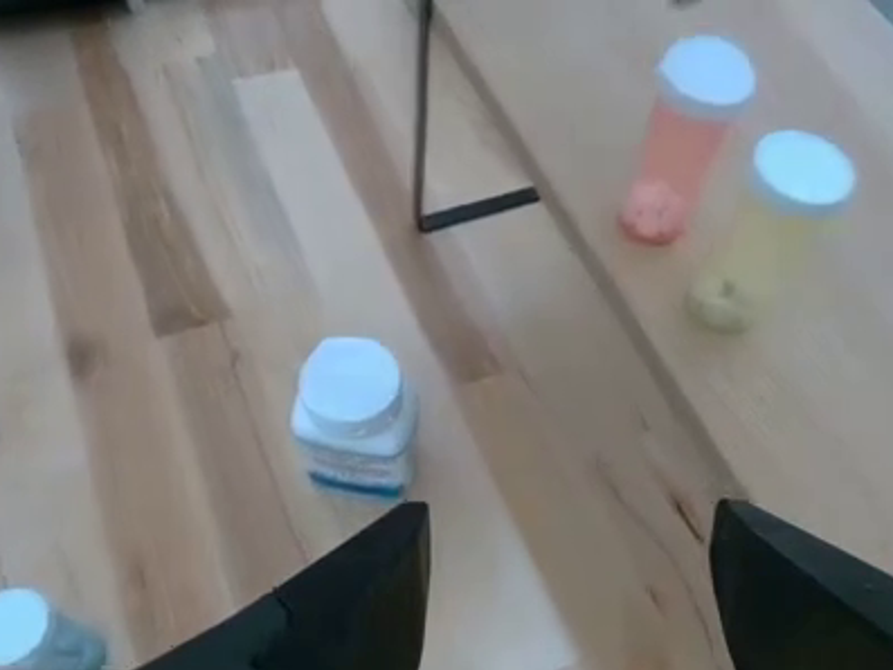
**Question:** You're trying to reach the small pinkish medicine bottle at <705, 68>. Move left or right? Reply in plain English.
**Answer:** In the photo, the small pinkish medicine bottle at <705, 68> is found to the right of the gripper.

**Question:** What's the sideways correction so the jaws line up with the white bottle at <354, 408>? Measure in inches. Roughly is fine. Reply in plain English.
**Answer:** The left/right gap between the gripper fingers and the white bottle at <354, 408> measures 3 in left.

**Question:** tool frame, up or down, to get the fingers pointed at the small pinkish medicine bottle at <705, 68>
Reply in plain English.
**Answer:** To aim directly at the small pinkish medicine bottle at <705, 68>, the end effector must shift, in its own frame, up.

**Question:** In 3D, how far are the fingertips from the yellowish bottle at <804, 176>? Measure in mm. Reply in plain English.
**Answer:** The Euclidean distance from the gripper fingertips to the yellowish bottle at <804, 176> is 134 mm.

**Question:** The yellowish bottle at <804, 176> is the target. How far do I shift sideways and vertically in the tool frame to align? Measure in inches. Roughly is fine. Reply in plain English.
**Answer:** To center the yellowish bottle at <804, 176> on the tool axis, the gripper moves 3 in right and 2 in up.

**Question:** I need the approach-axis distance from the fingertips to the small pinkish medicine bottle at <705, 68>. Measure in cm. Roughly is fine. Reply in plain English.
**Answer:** The gripper's remaining advance to be level with the small pinkish medicine bottle at <705, 68> is 13 cm.

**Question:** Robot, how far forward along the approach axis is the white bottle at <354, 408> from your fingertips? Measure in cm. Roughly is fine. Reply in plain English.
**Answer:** For the fingertips to be even with the white bottle at <354, 408>, the arm must advance 17 cm.

